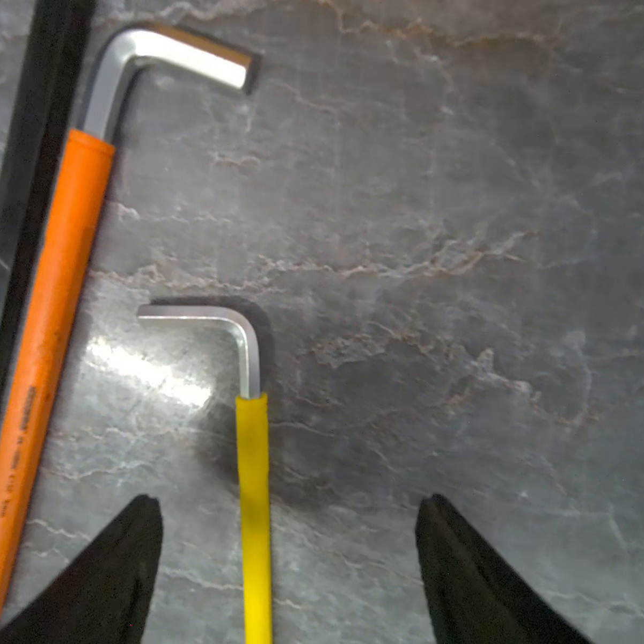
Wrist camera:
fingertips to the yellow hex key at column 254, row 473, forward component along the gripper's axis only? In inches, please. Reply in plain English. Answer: About 0.6 inches along the axis.
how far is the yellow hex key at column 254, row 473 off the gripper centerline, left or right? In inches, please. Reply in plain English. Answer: About 0.4 inches left.
